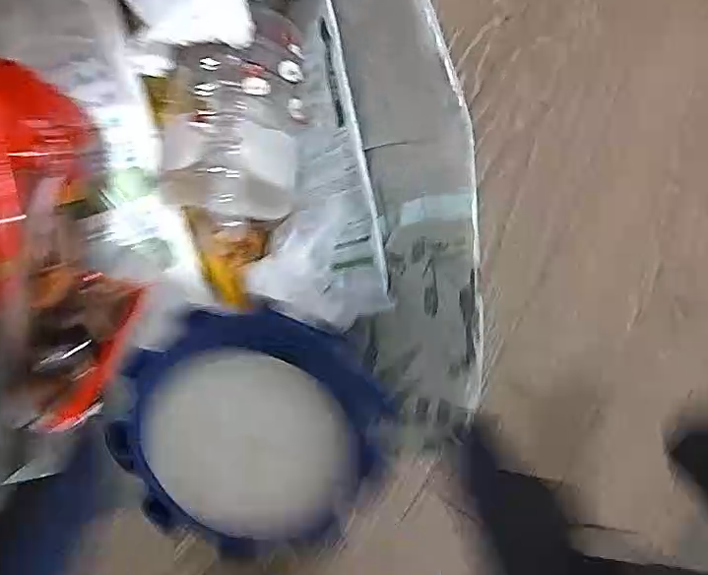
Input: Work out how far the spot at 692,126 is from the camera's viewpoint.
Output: 59.6 cm
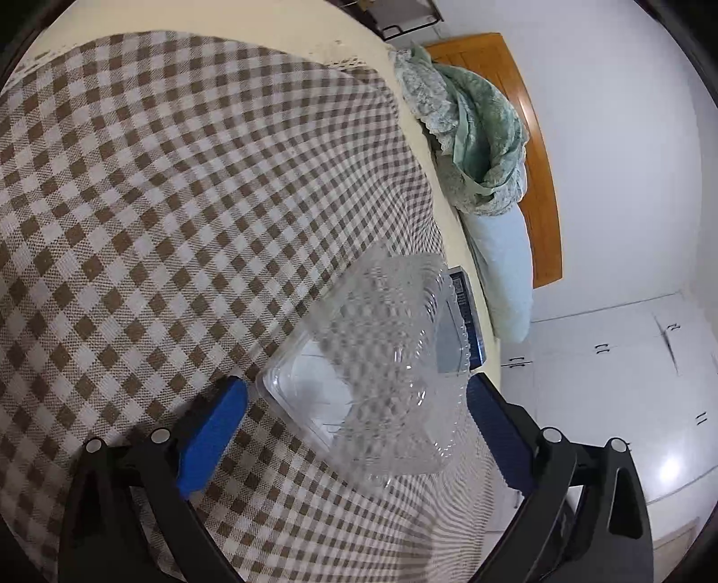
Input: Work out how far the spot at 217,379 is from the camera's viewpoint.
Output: 10.3 cm
